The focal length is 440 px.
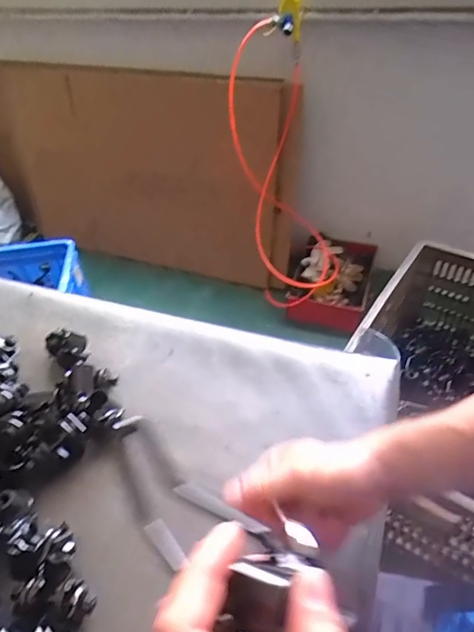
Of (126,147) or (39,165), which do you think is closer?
(126,147)

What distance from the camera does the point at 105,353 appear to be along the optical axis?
56.0 centimetres

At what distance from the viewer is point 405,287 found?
1.21 m

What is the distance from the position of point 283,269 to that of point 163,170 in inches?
22.39

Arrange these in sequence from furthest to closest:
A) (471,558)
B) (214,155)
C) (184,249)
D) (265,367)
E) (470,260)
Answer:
(184,249), (214,155), (470,260), (471,558), (265,367)

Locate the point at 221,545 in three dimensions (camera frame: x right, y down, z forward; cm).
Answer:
(-0.6, 9.5, 18.4)

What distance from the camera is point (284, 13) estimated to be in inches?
40.11

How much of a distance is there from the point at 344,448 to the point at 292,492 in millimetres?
59

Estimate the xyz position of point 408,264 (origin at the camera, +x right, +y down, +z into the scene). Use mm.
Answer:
(460, -137, 1198)

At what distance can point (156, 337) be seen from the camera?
586mm

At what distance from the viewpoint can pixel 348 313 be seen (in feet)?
5.22

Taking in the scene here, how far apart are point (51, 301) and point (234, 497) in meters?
0.45

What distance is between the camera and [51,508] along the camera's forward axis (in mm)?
441

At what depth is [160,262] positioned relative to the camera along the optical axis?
197.1cm

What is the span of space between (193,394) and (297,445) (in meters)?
0.18

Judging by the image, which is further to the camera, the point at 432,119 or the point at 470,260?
the point at 470,260

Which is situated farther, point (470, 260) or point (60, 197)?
point (60, 197)

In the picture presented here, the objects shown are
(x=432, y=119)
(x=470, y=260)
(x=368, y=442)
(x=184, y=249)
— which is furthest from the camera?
(x=184, y=249)

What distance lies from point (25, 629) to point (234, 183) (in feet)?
4.30

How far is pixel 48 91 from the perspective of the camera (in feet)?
5.25

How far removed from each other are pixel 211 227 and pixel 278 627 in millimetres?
1566

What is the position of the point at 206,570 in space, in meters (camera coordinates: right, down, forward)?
(-0.012, 0.100, 0.174)

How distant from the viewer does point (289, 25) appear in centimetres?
106.6
